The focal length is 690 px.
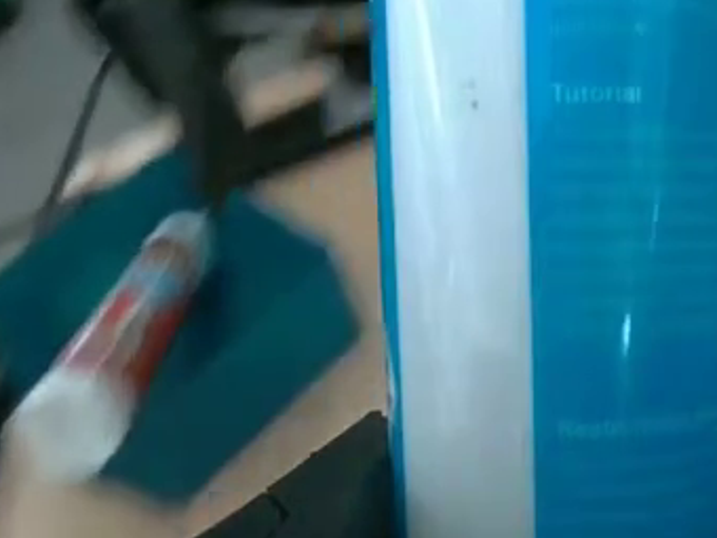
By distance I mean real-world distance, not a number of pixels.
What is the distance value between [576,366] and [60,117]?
11.788ft

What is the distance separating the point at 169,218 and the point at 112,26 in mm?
316

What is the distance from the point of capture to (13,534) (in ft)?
1.50

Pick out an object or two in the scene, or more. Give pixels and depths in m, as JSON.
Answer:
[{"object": "shared blue tube", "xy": [562, 296], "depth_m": 0.069}]

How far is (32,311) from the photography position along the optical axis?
0.57 m

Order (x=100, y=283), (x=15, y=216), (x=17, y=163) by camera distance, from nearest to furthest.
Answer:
(x=100, y=283), (x=15, y=216), (x=17, y=163)

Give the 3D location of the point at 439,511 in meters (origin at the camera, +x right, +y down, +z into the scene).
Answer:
(0.009, 0.027, 0.076)

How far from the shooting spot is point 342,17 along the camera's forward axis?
25.4 cm

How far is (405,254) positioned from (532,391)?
0.069 ft

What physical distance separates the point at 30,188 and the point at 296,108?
100.78 inches

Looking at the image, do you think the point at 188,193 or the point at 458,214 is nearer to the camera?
the point at 458,214

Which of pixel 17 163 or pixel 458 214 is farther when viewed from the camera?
pixel 17 163

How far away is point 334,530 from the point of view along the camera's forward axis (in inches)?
2.72

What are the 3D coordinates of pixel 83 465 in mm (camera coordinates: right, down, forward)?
(-136, 99, 368)

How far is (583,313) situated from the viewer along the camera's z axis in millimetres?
68

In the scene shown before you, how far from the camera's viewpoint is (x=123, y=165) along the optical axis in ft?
2.50

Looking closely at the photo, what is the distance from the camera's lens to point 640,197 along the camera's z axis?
6.7 centimetres

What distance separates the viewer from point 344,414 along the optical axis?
0.41 metres
